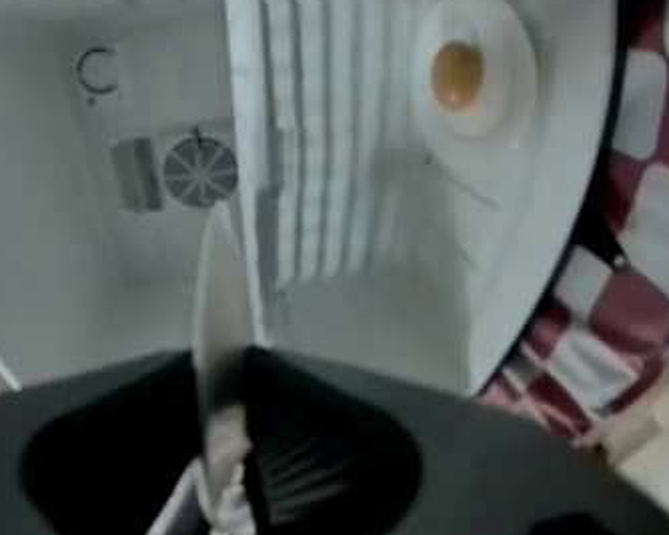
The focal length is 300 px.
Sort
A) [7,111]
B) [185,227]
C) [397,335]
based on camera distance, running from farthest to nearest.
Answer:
[397,335] → [185,227] → [7,111]

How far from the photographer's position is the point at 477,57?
210mm

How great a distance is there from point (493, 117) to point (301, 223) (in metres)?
0.231

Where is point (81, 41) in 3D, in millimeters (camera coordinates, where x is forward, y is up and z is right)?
(156, 206, -217)

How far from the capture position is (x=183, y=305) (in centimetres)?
35.4

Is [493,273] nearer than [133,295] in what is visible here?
Yes

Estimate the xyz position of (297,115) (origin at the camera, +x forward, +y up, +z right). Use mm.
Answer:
(286, 155, -31)

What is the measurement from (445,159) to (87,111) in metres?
0.368

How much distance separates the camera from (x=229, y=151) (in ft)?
0.903

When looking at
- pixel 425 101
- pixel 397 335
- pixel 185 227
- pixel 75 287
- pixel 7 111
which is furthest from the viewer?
pixel 397 335

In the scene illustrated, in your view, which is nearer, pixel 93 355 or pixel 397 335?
pixel 93 355

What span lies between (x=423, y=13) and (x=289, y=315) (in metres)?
0.356

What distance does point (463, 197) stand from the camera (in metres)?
0.299

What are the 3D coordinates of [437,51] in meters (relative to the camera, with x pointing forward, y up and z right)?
(0.225, 0.173, 0.100)

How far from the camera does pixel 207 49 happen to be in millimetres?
213

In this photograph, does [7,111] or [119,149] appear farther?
[119,149]

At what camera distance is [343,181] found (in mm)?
352

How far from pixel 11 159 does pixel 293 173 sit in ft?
0.905

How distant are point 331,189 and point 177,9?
254 mm

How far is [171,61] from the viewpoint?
0.207m

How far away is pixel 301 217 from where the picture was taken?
364 mm

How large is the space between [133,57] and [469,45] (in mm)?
297

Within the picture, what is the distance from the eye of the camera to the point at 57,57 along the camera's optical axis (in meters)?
0.148
